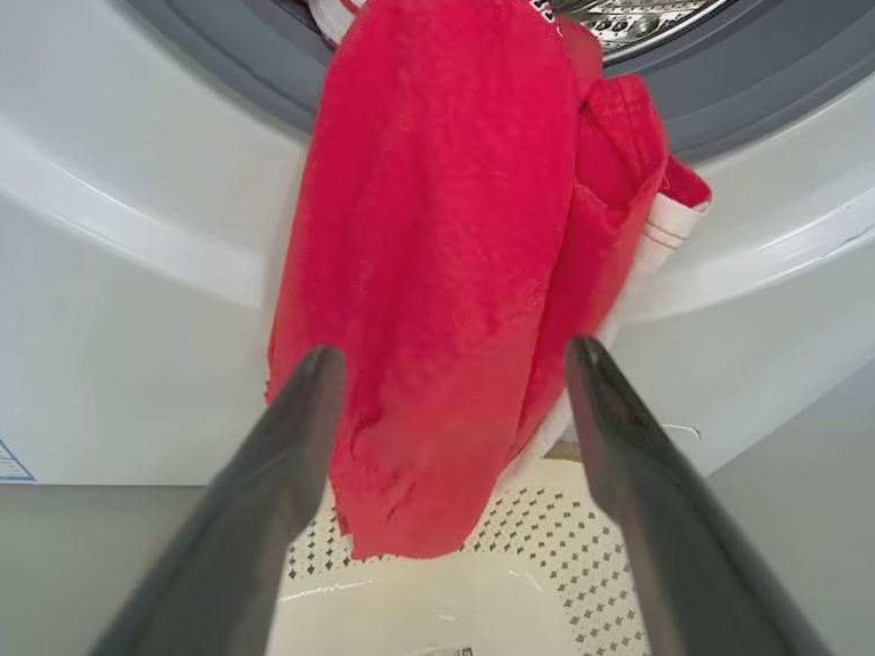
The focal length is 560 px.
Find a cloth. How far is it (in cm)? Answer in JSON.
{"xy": [488, 170], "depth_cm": 17.9}
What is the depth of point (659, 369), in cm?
31.9
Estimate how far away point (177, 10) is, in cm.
15.9
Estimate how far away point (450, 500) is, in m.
0.24
